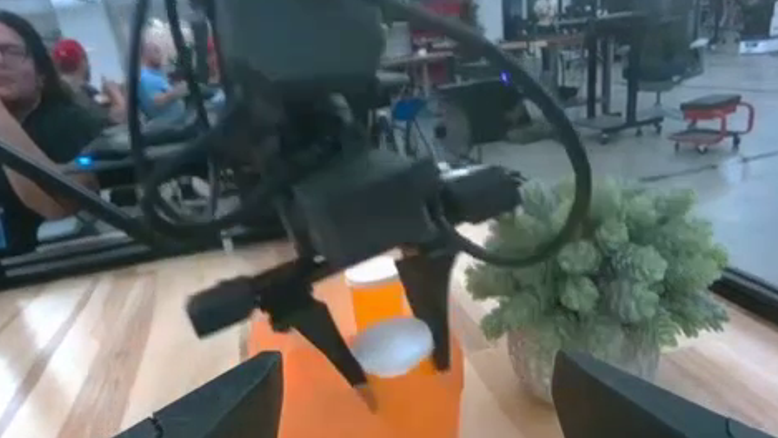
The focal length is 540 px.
Check the distance from my fingertips to the white cap at pixel column 393, row 344. Measure in cm.
Answer: Around 18.8 cm, I'd say.
Check the distance from my fingertips to the plant. Measure in cm.
Answer: Around 21.6 cm, I'd say.
